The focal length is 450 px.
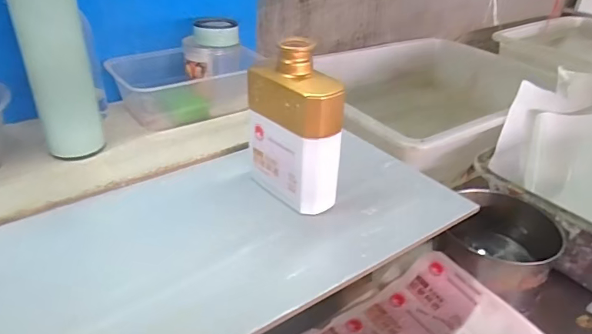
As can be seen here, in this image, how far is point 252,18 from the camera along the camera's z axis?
0.74m

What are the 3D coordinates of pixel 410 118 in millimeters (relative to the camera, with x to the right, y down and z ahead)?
(267, -112, 1044)

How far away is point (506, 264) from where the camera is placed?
0.50 meters

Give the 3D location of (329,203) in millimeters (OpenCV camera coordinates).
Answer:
(35, 38, 470)

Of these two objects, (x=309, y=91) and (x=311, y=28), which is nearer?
(x=309, y=91)

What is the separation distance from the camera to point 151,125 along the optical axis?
0.60 meters

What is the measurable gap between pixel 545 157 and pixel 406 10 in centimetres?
46.3

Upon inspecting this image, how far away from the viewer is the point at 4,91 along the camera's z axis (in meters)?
0.47

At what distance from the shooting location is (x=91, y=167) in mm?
513

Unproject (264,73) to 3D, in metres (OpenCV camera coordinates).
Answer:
(-0.030, -0.090, 0.430)

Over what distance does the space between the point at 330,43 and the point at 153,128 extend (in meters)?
0.44

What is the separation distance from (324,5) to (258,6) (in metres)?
0.15

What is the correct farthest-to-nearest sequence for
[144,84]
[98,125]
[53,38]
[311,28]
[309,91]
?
[311,28] > [144,84] > [98,125] > [53,38] > [309,91]

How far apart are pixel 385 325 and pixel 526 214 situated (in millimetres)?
225

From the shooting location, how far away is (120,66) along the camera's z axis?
0.62 metres

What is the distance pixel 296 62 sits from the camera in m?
0.42

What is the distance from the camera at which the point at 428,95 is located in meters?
1.03

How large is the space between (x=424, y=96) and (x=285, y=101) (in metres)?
0.69

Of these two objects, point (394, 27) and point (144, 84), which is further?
point (394, 27)

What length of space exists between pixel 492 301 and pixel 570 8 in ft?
4.22

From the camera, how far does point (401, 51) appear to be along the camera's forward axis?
0.98m

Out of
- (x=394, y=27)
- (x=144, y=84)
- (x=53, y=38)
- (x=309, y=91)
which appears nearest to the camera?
(x=309, y=91)

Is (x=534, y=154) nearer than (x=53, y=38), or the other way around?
(x=53, y=38)
